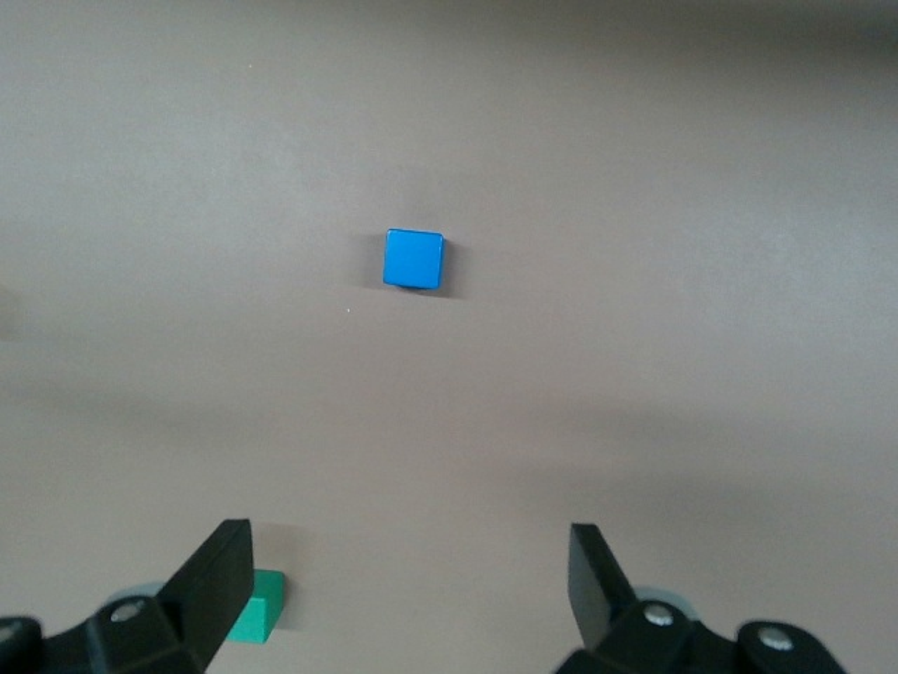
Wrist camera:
Operator: Taking x to grow rightward, would the offset dx = x_object - x_centre for the green cube at pixel (x=254, y=625) be negative or positive?
Robot: negative
Operator: Which way would a fan aimed from the blue block at pixel (x=413, y=253) at the green cube at pixel (x=254, y=625) push the air, right or left as seen by the camera?
Robot: left
